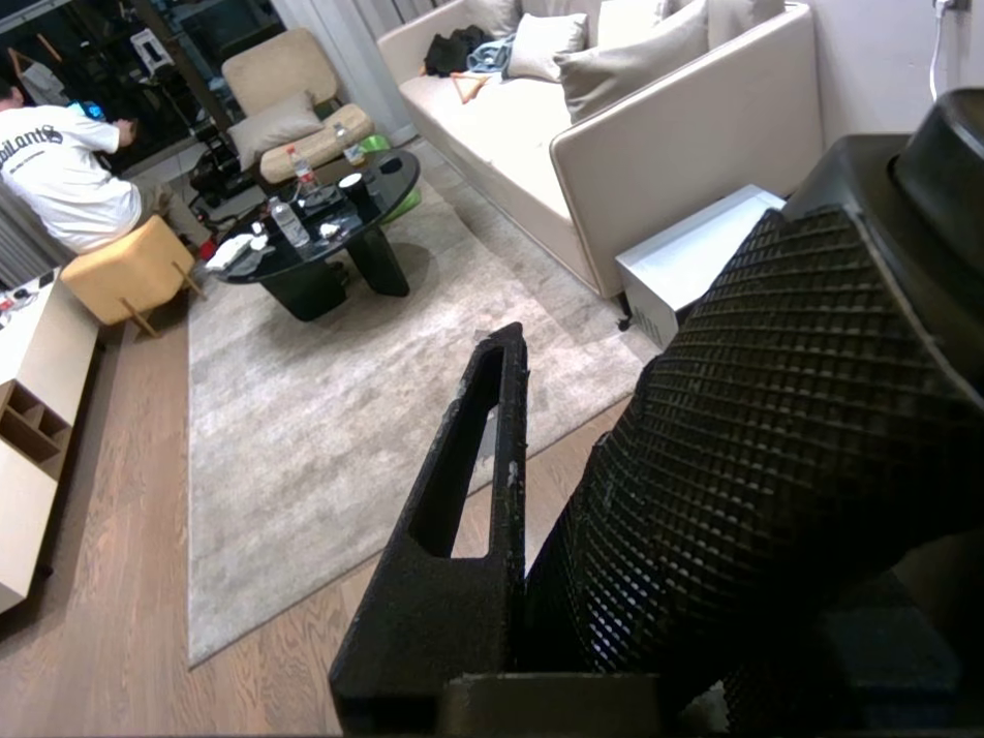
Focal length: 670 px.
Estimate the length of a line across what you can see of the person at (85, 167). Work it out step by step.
Physical span: about 64.8 cm
Edges: (36, 213), (132, 124)
Span in the image = sqrt((132 - 36)^2 + (213 - 124)^2) = 131 px
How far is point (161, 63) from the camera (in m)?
4.43
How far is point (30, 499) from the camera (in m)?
2.44
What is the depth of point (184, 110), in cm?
467.3
